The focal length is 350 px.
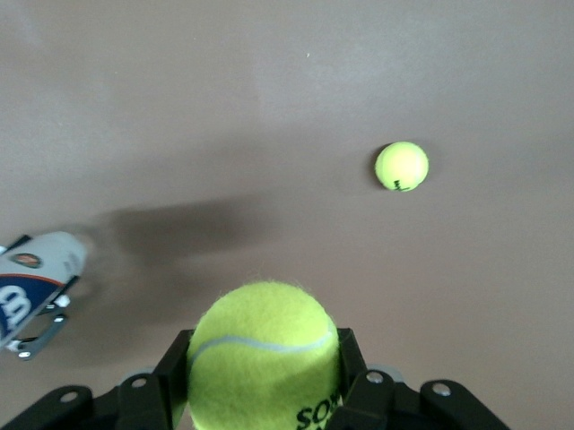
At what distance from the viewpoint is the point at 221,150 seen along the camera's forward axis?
19.62 inches

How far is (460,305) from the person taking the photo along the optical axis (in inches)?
22.56

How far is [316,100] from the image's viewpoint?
0.479m

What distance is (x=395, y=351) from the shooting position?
60.0cm

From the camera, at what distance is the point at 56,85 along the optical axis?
47.2 centimetres

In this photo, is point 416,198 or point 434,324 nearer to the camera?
point 416,198

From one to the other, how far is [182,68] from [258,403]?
460 millimetres

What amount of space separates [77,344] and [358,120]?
1.956 ft

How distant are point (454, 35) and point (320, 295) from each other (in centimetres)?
42.0

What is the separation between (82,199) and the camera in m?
0.519

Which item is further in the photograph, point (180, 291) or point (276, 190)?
point (180, 291)

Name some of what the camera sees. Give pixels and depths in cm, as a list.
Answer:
- ball (265, 359): 11.5 cm

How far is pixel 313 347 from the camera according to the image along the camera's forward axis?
4.79 inches

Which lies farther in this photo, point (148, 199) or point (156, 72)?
point (148, 199)

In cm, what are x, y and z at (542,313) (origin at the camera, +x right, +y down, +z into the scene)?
(42.4, 16.2, 57.6)

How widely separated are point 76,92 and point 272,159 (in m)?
0.284

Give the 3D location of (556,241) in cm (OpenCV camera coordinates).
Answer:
(41.9, 3.9, 53.8)

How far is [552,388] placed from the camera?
2.044 feet
